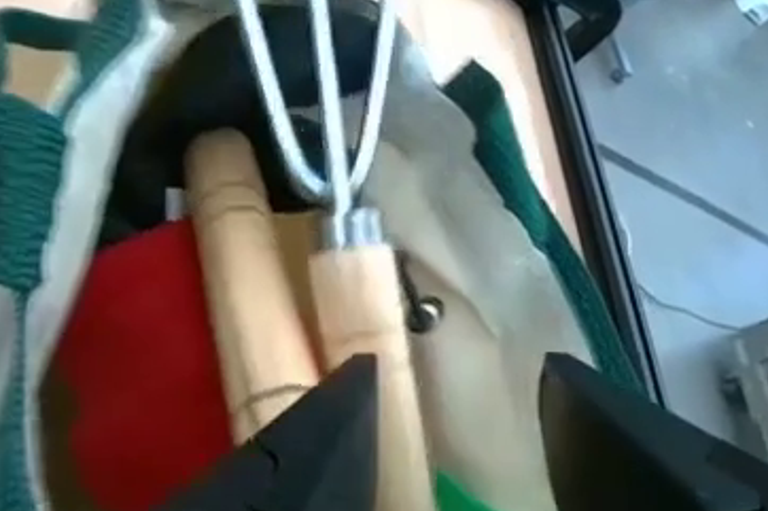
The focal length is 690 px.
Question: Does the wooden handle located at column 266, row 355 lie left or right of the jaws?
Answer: Left.

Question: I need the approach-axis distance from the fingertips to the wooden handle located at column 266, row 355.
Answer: Roughly 1.3 cm.

